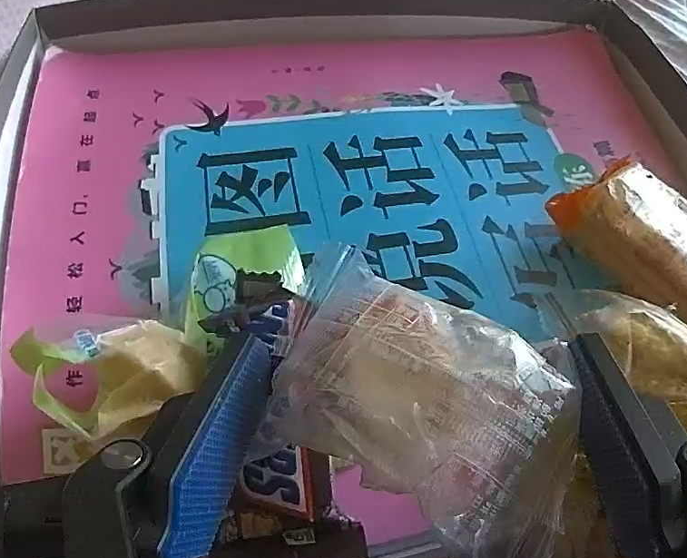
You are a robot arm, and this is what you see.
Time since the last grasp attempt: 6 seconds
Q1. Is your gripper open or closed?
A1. My gripper is open, with its jaws set wide apart.

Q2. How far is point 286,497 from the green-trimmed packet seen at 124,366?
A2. roughly 51mm

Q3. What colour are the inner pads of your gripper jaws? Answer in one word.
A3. Blue

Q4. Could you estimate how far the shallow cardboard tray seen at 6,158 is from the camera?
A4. roughly 183mm

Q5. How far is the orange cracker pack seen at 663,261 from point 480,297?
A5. roughly 68mm

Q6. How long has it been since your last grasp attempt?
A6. It has been 6 seconds since my last grasp attempt.

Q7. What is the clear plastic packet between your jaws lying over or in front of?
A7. The book and a snack bar

